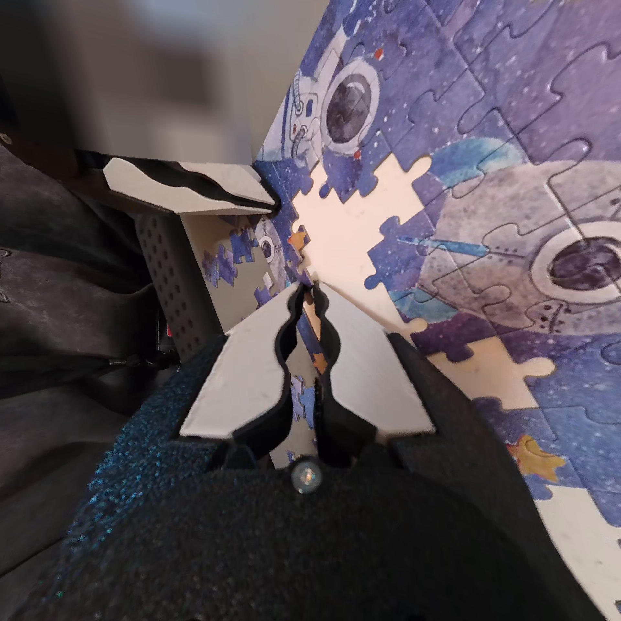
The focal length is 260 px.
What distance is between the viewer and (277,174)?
6.28 inches

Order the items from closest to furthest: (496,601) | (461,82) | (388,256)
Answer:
(496,601) → (461,82) → (388,256)

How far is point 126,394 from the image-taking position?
306 millimetres

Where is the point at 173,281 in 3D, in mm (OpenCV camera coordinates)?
(-157, -33, 299)

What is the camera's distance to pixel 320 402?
0.181 meters

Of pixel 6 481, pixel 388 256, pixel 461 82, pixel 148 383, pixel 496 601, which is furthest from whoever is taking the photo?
pixel 148 383

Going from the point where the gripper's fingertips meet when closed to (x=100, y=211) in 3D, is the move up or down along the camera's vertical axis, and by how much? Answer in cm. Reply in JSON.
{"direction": "up", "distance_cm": 11.5}

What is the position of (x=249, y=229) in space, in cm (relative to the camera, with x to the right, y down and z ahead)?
(-4.6, -6.2, 19.9)

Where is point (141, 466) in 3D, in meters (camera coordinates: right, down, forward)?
(-0.037, 0.034, 0.057)

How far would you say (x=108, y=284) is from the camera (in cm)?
34.2

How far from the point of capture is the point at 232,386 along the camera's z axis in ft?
0.247

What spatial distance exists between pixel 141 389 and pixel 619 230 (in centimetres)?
40.0

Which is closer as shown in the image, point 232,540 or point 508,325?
point 232,540

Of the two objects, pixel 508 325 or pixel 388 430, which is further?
pixel 508 325

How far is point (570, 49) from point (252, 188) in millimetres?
130

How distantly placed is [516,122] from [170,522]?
0.427 feet

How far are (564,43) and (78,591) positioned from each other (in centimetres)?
15.1

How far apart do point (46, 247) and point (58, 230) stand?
1.07 inches

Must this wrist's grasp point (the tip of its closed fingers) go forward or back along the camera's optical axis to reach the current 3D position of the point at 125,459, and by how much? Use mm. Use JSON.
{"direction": "back", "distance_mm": 94}

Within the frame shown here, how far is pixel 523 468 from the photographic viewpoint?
0.319 feet

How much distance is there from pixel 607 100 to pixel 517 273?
4.5cm

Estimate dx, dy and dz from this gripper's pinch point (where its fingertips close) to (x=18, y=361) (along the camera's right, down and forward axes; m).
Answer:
(-0.287, 0.065, 0.104)

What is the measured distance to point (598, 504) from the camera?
0.083m

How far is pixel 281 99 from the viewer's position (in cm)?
14.3

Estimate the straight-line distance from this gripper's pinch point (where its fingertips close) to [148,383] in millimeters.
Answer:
288

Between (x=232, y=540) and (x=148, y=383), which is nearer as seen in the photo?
(x=232, y=540)

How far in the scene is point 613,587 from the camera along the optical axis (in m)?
0.085
